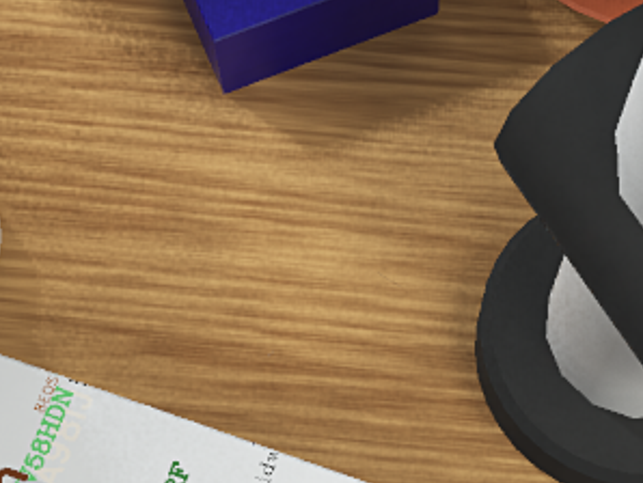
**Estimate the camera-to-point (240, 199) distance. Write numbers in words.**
twenty-four inches

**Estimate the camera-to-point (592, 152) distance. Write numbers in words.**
sixteen inches

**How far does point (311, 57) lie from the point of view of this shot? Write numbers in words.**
twenty-five inches

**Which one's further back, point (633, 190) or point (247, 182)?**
point (247, 182)

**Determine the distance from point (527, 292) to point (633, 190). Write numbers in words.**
seven inches

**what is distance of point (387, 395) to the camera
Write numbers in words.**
twenty-three inches

